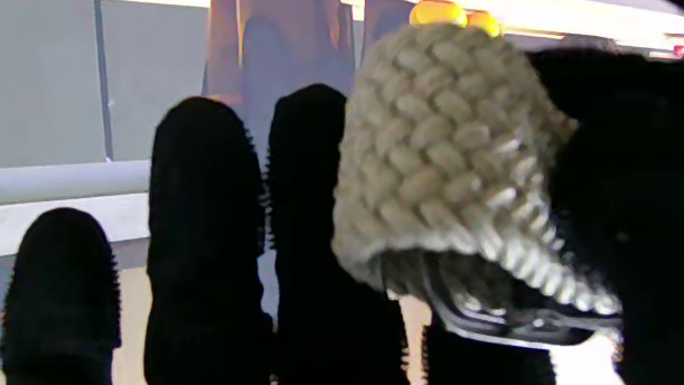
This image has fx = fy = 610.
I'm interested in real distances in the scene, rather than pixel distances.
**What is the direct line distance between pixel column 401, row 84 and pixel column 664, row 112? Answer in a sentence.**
As the crow flies, pixel column 401, row 84 to pixel column 664, row 112 is 0.035 m.

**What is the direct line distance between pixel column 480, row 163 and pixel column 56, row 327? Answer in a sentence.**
As the crow flies, pixel column 480, row 163 to pixel column 56, row 327 is 0.075 m.

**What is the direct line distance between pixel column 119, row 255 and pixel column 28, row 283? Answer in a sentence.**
As the crow flies, pixel column 119, row 255 to pixel column 28, row 283 is 0.252 m.

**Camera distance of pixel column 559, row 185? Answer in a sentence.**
The image puts pixel column 559, row 185 at a depth of 0.083 m.

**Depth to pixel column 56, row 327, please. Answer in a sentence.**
The distance between the lens and pixel column 56, row 327 is 0.102 m.

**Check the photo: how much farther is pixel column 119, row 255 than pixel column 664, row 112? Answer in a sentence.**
The depth gap between pixel column 664, row 112 and the farther pixel column 119, row 255 is 0.260 m.

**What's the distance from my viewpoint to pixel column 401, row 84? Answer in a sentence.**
Measured from the camera, pixel column 401, row 84 is 0.083 m away.

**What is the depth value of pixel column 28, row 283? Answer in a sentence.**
The image puts pixel column 28, row 283 at a depth of 0.103 m.

